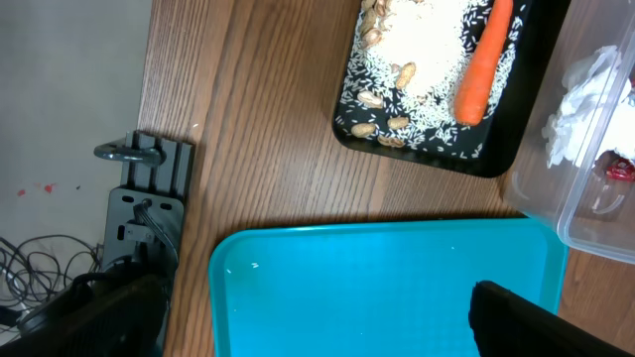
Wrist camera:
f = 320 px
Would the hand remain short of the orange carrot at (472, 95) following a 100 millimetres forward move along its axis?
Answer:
yes
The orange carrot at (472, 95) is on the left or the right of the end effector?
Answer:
right
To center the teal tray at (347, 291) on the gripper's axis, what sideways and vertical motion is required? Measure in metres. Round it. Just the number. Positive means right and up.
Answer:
0.03, -0.21
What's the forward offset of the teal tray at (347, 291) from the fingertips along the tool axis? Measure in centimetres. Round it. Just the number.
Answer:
21
